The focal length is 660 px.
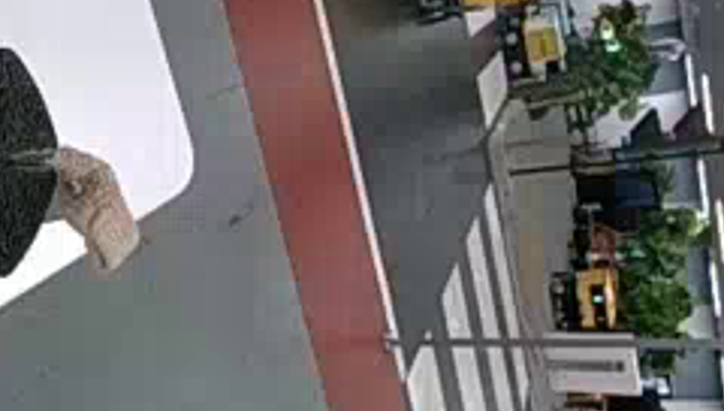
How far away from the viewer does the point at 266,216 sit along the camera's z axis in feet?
7.782

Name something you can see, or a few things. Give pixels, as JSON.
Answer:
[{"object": "twisted tuft", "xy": [101, 216]}]

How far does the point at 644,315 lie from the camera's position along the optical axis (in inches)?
402.88

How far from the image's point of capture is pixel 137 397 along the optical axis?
1.650m

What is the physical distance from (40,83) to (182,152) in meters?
0.170

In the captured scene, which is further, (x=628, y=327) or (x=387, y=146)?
(x=628, y=327)

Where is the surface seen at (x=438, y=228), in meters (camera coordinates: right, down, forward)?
(0.511, 0.150, 4.671)

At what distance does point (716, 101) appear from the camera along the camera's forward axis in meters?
11.103

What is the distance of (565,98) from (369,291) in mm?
5994

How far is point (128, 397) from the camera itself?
161.8 cm

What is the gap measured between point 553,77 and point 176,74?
7.296 metres

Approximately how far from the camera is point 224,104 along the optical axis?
85.33 inches

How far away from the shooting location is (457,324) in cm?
482.8

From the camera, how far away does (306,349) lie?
8.446 ft

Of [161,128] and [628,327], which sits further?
[628,327]

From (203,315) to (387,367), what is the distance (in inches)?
64.98

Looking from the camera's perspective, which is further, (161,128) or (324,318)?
(324,318)

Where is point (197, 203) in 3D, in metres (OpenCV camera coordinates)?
(-0.506, -0.004, 1.965)
